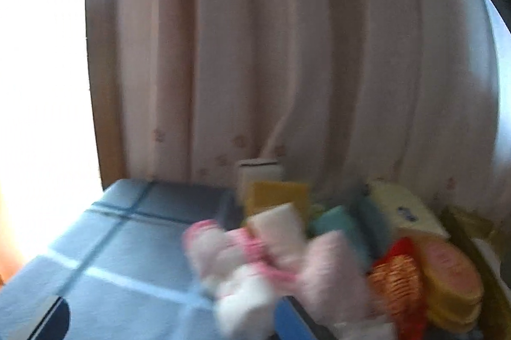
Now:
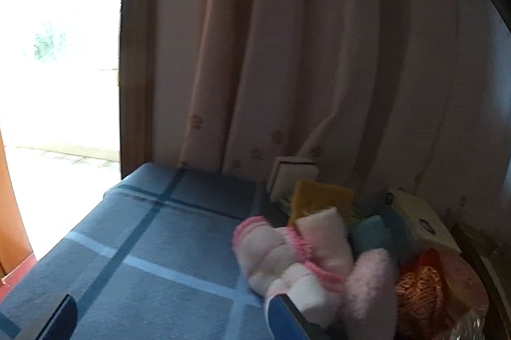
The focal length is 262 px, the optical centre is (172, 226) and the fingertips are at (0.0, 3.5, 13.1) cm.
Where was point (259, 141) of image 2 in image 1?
[222, 147]
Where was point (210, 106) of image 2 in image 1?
[169, 119]
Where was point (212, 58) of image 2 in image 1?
[163, 72]
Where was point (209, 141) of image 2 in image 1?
[173, 152]
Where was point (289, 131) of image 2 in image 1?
[252, 134]
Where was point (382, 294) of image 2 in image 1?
[337, 289]
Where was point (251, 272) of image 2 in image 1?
[203, 276]
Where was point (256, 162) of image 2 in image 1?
[222, 168]
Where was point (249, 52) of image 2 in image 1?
[197, 61]
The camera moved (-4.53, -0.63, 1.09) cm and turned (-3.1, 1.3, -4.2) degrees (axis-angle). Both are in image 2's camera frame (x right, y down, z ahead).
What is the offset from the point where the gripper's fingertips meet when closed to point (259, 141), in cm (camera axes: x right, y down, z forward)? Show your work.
Same point in image 1: (222, 147)
Lens distortion: too large to triangulate
Depth by eye ≈ 30.5 cm
Right of the camera ≈ 11.0 cm
Down from the camera ≈ -10.8 cm
Offset = (right, down, depth) - fingertips = (11.0, -10.8, 30.5) - (0.0, 3.5, 13.1) = (11.0, -14.3, 17.4) cm
If I closed now, would that point be between the fingertips? no
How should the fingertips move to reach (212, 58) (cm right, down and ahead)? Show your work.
Same point in image 1: (163, 72)
Lens distortion: too large to triangulate
Depth by eye ≈ 24.5 cm
Right of the camera ≈ 4.4 cm
Down from the camera ≈ -18.8 cm
Offset = (right, down, depth) - fingertips = (4.4, -18.8, 24.5) - (0.0, 3.5, 13.1) = (4.4, -22.3, 11.4) cm
If I closed now, would that point be between the fingertips? no
